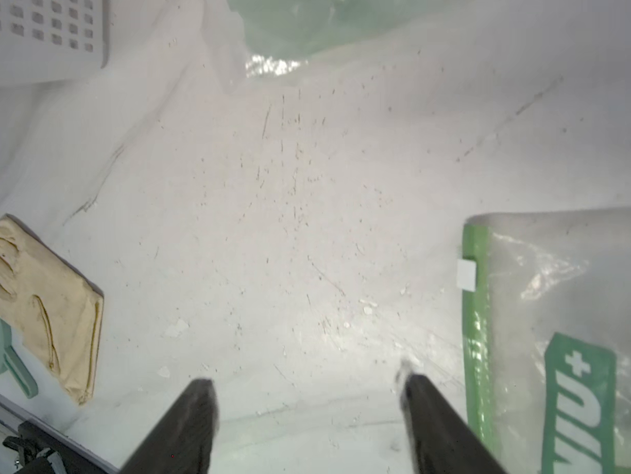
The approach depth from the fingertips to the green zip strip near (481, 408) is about 5.2 cm.
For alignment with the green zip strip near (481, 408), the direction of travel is right.
